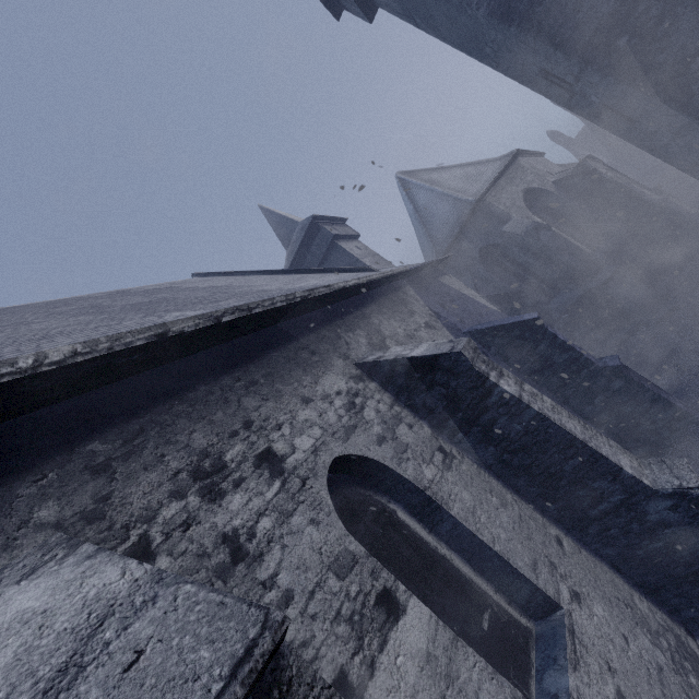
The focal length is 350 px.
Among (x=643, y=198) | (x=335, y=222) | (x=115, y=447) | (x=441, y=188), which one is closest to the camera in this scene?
(x=115, y=447)

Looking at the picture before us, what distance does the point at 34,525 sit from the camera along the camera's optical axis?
208cm

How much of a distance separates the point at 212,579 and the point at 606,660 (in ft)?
12.2

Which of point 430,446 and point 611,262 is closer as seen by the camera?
point 430,446

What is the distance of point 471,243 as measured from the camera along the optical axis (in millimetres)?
14555

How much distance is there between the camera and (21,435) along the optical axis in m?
2.41

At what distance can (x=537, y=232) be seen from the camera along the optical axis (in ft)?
40.7

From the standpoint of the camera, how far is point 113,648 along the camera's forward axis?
1253mm

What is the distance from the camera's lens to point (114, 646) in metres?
1.26

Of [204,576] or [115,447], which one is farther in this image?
[115,447]

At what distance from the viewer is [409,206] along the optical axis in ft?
56.8

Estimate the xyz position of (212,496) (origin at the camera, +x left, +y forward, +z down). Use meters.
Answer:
(1.06, 2.71, 1.14)

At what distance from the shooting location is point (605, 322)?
1327 cm

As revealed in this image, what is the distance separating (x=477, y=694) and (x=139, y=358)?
12.1ft

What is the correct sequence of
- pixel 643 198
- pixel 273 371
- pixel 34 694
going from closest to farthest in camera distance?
pixel 34 694 → pixel 273 371 → pixel 643 198

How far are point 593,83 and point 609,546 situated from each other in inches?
362

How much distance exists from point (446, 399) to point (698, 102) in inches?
304

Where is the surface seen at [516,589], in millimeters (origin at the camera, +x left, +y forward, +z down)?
(-1754, 3680, 2524)

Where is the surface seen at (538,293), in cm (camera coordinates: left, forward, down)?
(-784, 1445, -233)

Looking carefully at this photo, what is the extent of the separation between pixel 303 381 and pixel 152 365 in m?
1.64

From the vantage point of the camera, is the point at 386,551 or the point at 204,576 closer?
the point at 204,576

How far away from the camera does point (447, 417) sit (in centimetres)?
471

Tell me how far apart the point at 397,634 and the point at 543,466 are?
9.18ft
